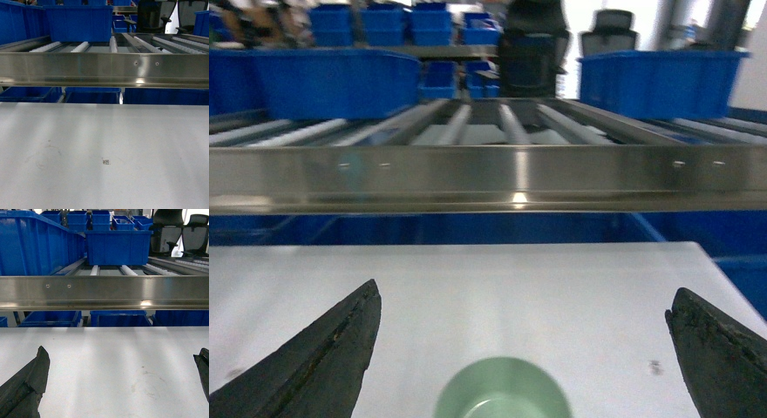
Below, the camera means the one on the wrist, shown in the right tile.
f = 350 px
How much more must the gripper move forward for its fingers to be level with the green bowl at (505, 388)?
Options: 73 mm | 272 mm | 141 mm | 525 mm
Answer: 141 mm
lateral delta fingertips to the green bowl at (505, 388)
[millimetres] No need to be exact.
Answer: 1 mm left.
